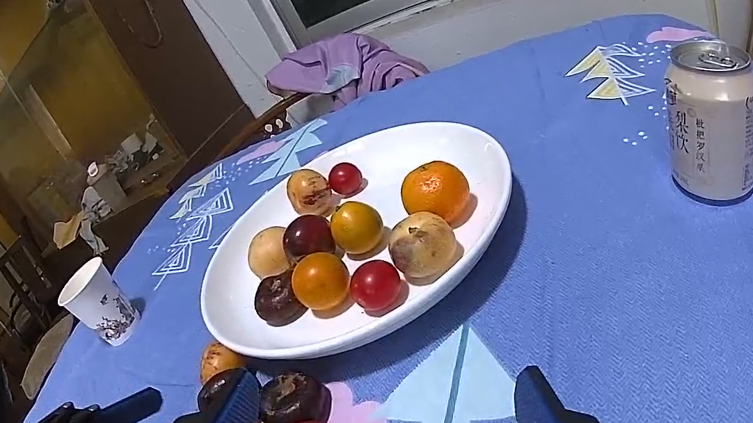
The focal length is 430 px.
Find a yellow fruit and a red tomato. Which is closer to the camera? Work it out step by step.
Yellow fruit: pixel (438, 188), depth ~ 28.0 cm
Red tomato: pixel (376, 282), depth ~ 25.1 cm
Comparison: 25.1 < 28.0
Closer: red tomato
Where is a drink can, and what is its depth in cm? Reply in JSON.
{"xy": [712, 84], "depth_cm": 17.0}
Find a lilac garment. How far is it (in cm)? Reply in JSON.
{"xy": [349, 65], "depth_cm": 104.6}
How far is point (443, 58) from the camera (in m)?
1.269
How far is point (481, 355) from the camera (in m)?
0.222
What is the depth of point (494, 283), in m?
0.255
